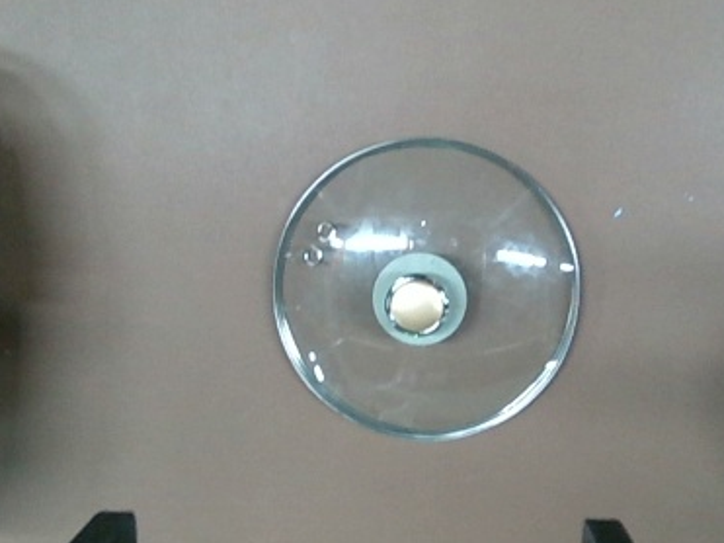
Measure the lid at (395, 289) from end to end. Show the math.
Physical size ~ 24.1 cm
Edge pixels: (274, 289), (578, 289)
Apparent size = 578 - 274 = 304 px
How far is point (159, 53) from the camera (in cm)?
58.9
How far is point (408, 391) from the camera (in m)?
0.613
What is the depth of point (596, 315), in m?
0.594
